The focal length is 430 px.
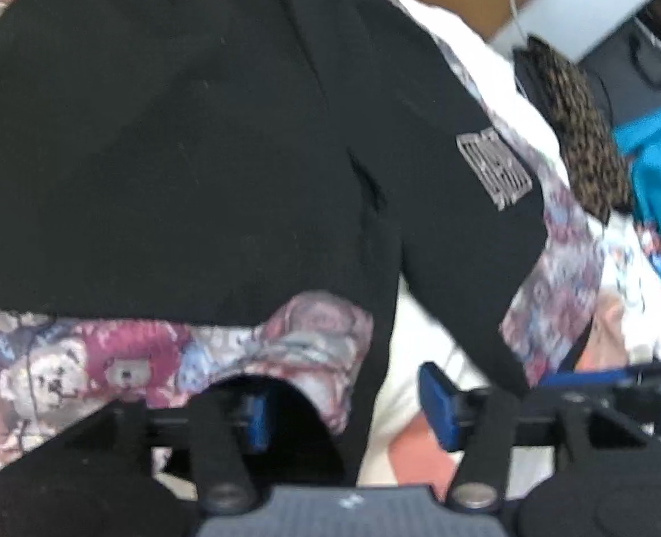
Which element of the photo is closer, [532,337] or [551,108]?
[532,337]

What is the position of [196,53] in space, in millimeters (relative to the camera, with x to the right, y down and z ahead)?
(-93, -146, 247)

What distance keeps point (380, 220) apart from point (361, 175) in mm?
38

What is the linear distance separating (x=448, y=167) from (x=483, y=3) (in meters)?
0.45

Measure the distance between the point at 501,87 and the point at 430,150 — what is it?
0.33m

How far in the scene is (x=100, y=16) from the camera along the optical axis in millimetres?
219

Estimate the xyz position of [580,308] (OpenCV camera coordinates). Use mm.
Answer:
(246, 40, 358)

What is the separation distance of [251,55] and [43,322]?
0.768 feet

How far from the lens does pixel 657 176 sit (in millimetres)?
573

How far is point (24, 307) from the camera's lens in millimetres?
143

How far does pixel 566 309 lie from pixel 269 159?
294 millimetres

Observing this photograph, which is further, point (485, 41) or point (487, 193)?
point (485, 41)

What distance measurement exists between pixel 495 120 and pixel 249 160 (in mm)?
350

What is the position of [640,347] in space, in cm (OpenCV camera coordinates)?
(38.5, 9.9, 40.9)

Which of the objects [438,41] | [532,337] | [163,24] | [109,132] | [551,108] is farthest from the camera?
[551,108]

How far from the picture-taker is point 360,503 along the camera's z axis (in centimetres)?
5.8

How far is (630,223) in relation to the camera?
0.62m

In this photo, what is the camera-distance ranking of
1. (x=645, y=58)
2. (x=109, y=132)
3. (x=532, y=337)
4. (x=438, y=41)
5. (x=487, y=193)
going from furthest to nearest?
(x=645, y=58) → (x=438, y=41) → (x=487, y=193) → (x=532, y=337) → (x=109, y=132)

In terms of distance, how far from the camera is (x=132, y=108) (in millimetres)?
206

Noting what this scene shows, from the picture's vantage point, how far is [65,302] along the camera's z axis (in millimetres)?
150

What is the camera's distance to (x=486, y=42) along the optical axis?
24.90 inches

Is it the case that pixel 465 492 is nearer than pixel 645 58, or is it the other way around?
pixel 465 492

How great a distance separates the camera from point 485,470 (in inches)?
2.51
